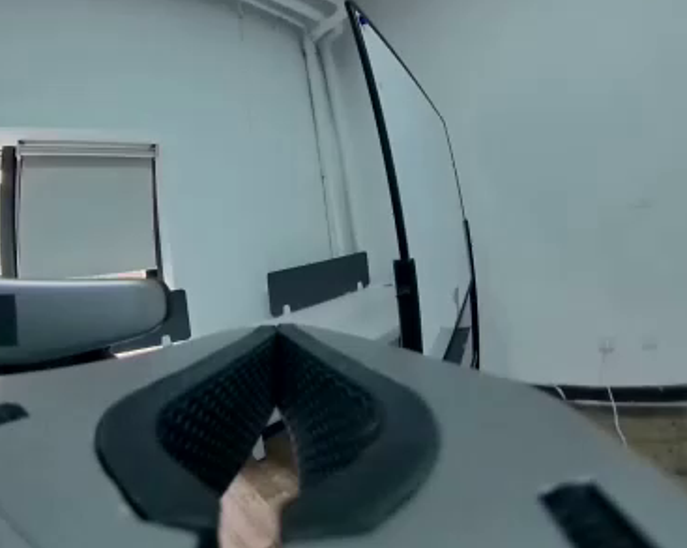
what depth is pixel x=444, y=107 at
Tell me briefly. The depth is 1.67 m.
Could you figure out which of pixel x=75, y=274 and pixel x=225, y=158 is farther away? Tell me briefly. pixel x=225, y=158
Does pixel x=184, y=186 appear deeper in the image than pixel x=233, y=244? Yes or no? No.
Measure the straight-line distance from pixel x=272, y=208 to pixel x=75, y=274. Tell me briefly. approx 1.15 m
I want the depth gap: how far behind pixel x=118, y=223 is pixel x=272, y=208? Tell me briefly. 0.51 m, approximately.
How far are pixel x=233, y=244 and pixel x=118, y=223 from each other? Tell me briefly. I get 0.63 m.
